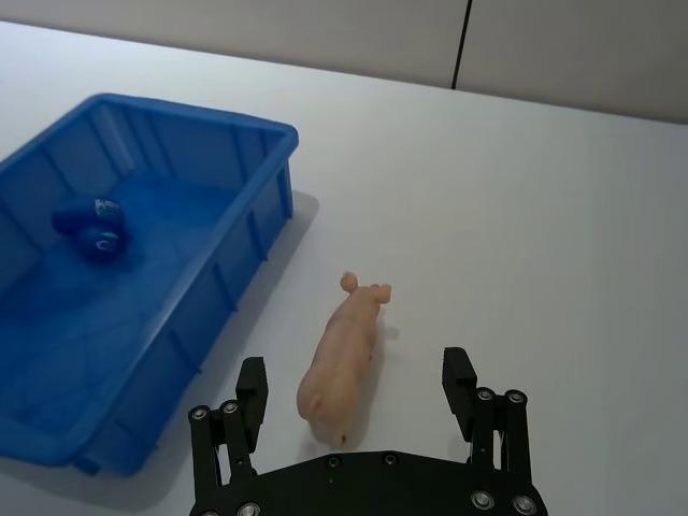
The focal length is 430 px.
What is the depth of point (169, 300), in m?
0.212
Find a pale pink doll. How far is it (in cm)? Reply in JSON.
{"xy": [342, 356], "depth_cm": 21.4}
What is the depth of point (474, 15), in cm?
42.5
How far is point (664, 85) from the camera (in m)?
0.415
